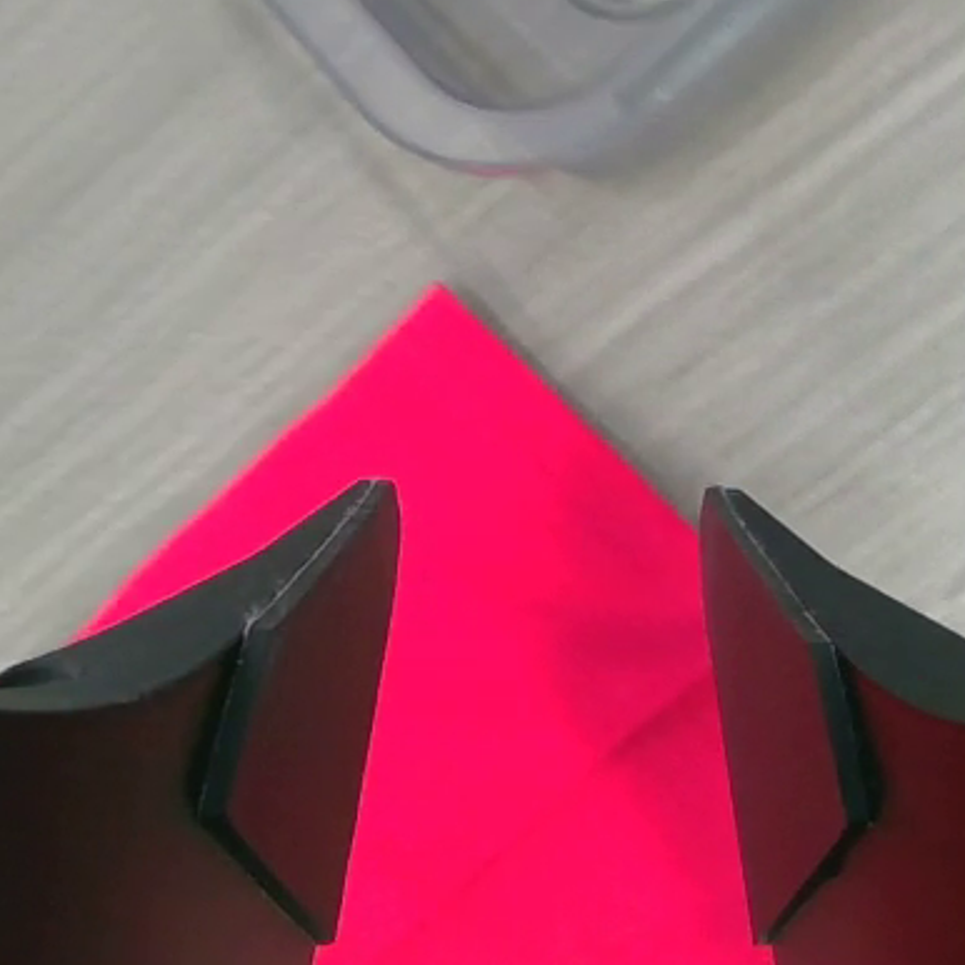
**Question:** How far is the crimson cloth at <543, 851> from the end effector fingertips?
**Answer:** 13.5 cm

